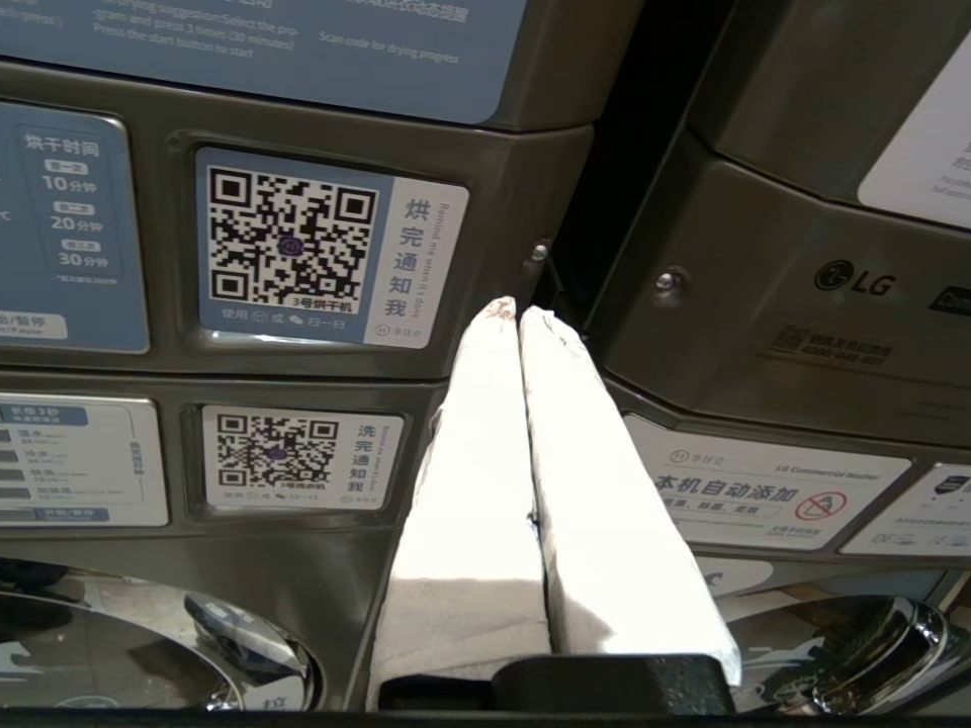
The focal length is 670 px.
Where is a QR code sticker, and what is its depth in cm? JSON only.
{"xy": [291, 225], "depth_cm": 25.5}
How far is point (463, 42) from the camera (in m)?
0.215
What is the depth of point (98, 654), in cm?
51.5
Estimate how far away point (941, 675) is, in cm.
78.6
